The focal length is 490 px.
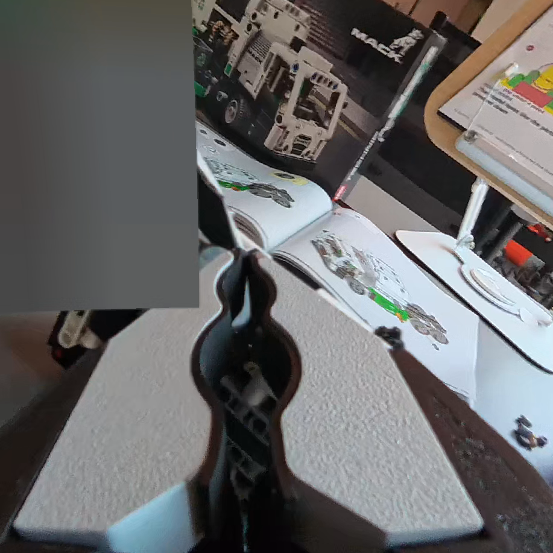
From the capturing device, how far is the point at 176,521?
66 millimetres

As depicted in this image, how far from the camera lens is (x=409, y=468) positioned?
7.2 centimetres

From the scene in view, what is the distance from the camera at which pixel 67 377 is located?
8.6 centimetres

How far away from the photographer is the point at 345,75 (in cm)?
50.0

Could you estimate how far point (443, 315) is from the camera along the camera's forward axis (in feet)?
1.513

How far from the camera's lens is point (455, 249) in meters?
0.622

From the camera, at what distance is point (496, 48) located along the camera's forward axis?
0.527 m

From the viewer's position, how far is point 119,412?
0.259 feet
